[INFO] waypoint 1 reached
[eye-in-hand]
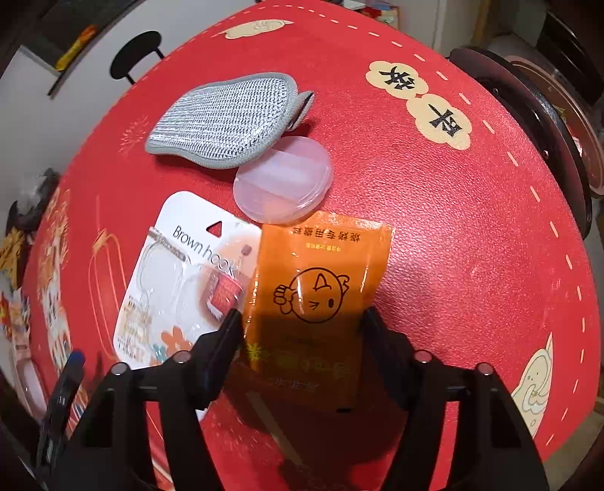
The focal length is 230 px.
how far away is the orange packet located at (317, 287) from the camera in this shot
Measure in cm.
Measured from the camera, the orange packet located at (317, 287) is 12.3 cm away.
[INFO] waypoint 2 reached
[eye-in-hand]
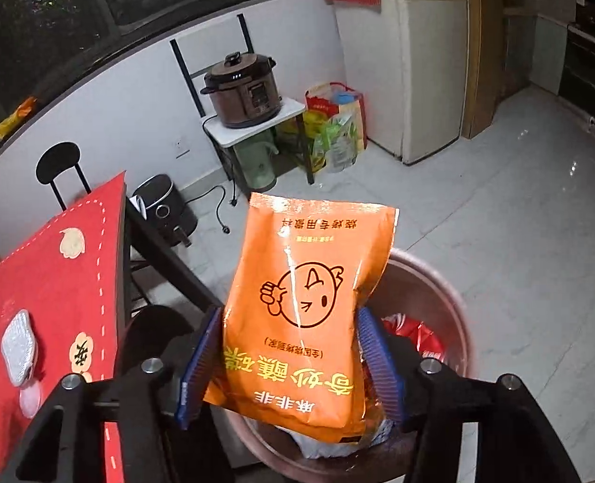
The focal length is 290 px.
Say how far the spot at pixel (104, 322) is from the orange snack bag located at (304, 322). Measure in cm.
A straight line from the spot at pixel (104, 322) to the orange snack bag located at (304, 322) would be 30.6 cm long.
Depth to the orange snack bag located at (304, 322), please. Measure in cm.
The distance from the camera to the orange snack bag located at (304, 322) comes out to 10.8 cm.
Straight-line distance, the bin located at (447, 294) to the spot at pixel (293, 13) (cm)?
The direct distance between the bin located at (447, 294) and the spot at pixel (293, 13) works out to 149.7 cm.
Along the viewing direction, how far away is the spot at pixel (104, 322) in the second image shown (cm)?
The spot at pixel (104, 322) in the second image shown lies at roughly 28.9 cm from the camera.
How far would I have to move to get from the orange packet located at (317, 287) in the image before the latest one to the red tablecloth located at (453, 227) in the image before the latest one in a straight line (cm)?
The Euclidean distance from the orange packet located at (317, 287) in the image before the latest one to the red tablecloth located at (453, 227) in the image before the latest one measures 9.0 cm.
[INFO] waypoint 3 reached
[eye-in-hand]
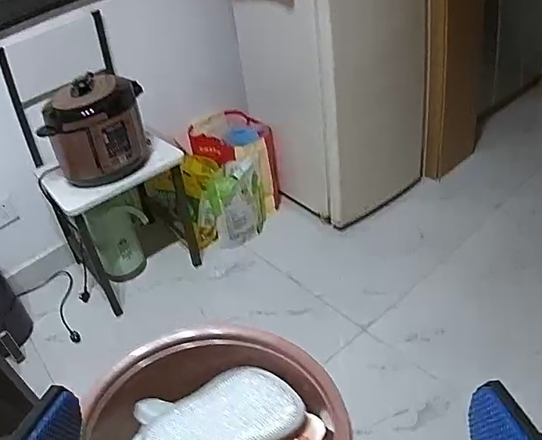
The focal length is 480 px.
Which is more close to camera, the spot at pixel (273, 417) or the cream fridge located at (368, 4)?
Of the spot at pixel (273, 417) and the cream fridge located at (368, 4), the camera is closer to the spot at pixel (273, 417).
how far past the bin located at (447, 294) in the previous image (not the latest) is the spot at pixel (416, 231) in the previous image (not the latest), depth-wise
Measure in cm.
Compared with the bin located at (447, 294) in the previous image (not the latest), the spot at pixel (416, 231) in the previous image (not the latest) is farther from the lens by 88.3 cm.
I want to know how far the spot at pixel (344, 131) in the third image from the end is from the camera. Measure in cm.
From the lens, the spot at pixel (344, 131) in the third image from the end is about 14.5 cm away.
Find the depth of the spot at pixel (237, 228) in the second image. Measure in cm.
The camera is separated from the spot at pixel (237, 228) in the second image by 136.3 cm.
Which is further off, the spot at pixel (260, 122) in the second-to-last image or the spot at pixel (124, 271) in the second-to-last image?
Comparing how far the spot at pixel (260, 122) in the second-to-last image and the spot at pixel (124, 271) in the second-to-last image are from the camera, the farther is the spot at pixel (260, 122) in the second-to-last image.
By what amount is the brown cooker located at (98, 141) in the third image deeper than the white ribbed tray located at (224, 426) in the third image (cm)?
Compared with the white ribbed tray located at (224, 426) in the third image, the brown cooker located at (98, 141) in the third image is farther from the lens by 79.6 cm.
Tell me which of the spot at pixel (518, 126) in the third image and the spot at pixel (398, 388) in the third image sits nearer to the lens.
Measured from the camera, the closer of the spot at pixel (518, 126) in the third image and the spot at pixel (398, 388) in the third image is the spot at pixel (398, 388) in the third image.
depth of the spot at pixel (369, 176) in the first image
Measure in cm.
The spot at pixel (369, 176) in the first image is at a depth of 13.6 cm.
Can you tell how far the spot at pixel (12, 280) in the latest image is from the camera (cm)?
The spot at pixel (12, 280) in the latest image lies at roughly 156.2 cm from the camera.
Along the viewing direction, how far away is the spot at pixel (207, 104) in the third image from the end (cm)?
In camera coordinates, the spot at pixel (207, 104) in the third image from the end has a depth of 15.4 cm.
